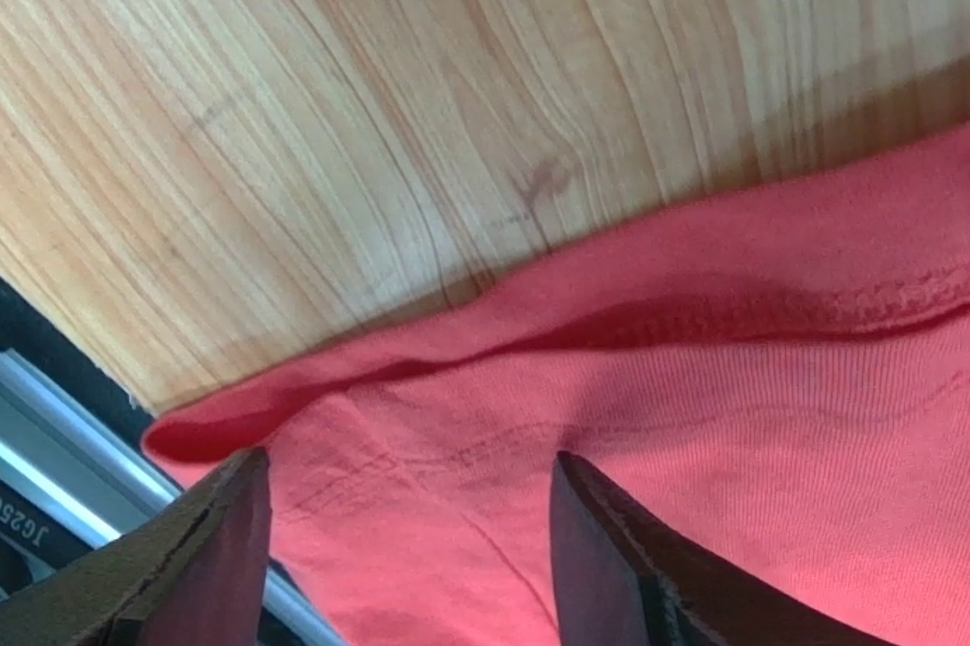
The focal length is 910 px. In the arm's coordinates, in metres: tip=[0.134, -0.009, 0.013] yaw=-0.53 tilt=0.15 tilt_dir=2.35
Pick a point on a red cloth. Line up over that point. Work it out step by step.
Red cloth: at (921, 363)
Spot straight below the gripper: (415, 436)
Error right in the picture ≈ 0.069 m
Error up in the picture ≈ 0.034 m
Picture right, in the arm's axes = (cos(yaw), sin(yaw)) = (cos(-0.53), sin(-0.53)) = (0.863, -0.506)
Picture up, in the arm's axes = (-sin(yaw), cos(yaw)) = (0.506, 0.863)
Move = error right × picture right + error up × picture up = 0.069 × (0.863, -0.506) + 0.034 × (0.506, 0.863) = (0.077, -0.006) m
New position = tip + move = (0.134, -0.009) + (0.077, -0.006) = (0.211, -0.015) m
Length of the move = √(0.077² + (-0.006)²) = 0.077 m
Lined up before the move (within 0.02 m)? 0.077 ≥ 0.02, so no
